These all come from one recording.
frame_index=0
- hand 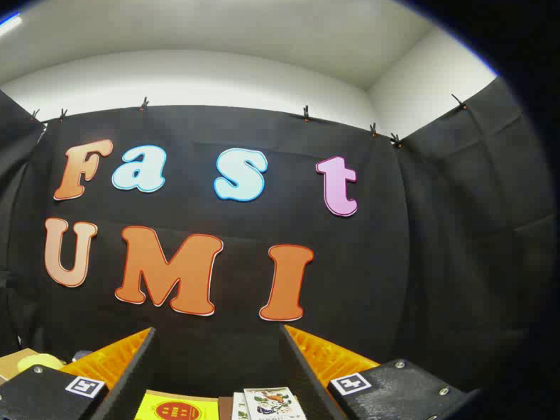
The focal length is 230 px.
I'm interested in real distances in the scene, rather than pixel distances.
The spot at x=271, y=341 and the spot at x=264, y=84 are 1.449 m apart.
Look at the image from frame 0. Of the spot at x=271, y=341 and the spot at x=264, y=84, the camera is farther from the spot at x=264, y=84.
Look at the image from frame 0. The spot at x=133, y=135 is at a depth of 0.785 m.
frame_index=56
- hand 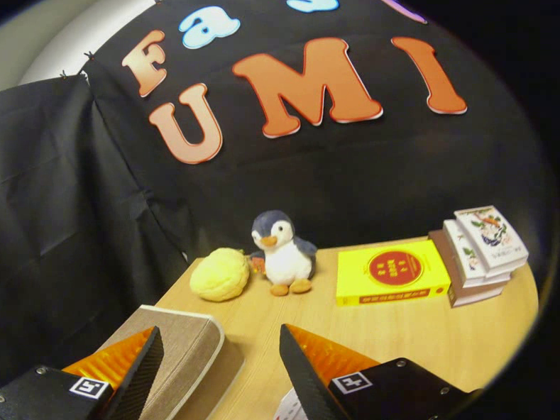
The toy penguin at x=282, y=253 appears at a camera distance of 0.546 m.
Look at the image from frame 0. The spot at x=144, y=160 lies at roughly 0.755 m from the camera.
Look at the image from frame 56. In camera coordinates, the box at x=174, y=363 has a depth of 0.224 m.
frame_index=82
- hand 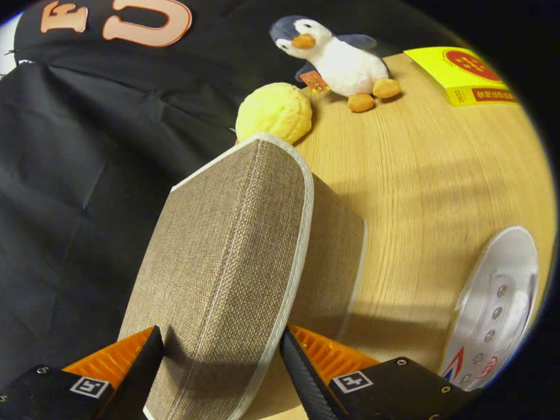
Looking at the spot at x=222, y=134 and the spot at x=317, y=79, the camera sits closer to the spot at x=317, y=79.
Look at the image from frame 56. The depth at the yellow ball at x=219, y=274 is 0.542 m.
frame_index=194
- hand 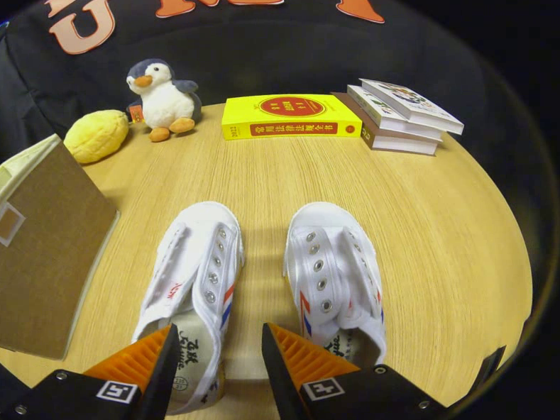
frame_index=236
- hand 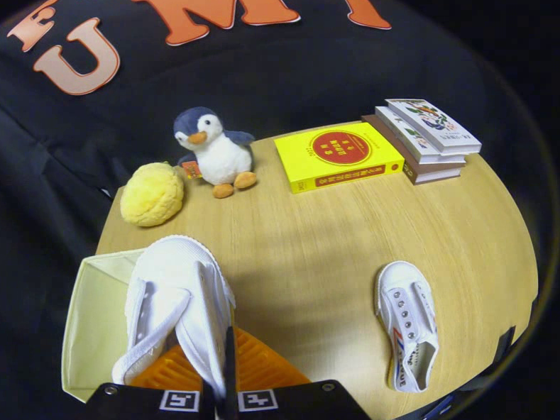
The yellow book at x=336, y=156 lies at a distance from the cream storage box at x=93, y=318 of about 0.560 m.
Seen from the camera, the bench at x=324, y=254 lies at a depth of 0.382 m.
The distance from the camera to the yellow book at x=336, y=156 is 0.474 m.
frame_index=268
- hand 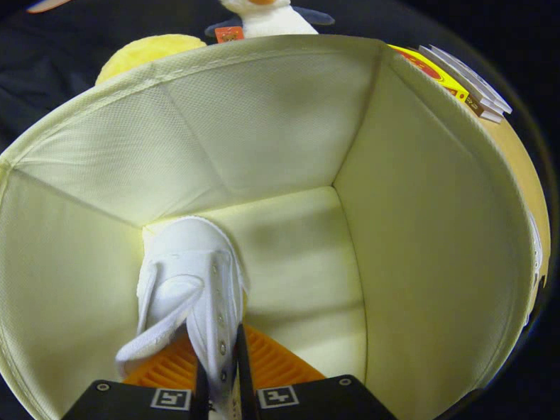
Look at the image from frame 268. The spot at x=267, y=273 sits 0.199 m from the camera.
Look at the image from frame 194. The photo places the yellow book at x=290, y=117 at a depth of 0.395 m.
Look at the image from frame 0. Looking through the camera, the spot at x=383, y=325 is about 0.761 m away.
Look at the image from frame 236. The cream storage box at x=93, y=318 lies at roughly 0.229 m from the camera.
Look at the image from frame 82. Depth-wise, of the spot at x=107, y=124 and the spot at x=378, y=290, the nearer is the spot at x=378, y=290.
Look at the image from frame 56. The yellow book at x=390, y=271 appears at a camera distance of 0.479 m.
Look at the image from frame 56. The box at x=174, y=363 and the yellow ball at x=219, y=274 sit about 0.323 m from each other.
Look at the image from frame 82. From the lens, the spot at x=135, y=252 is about 0.731 m away.
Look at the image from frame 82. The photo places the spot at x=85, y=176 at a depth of 0.624 m.
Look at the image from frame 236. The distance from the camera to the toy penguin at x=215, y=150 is 0.442 m.
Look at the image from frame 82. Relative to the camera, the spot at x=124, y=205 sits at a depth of 0.714 m.
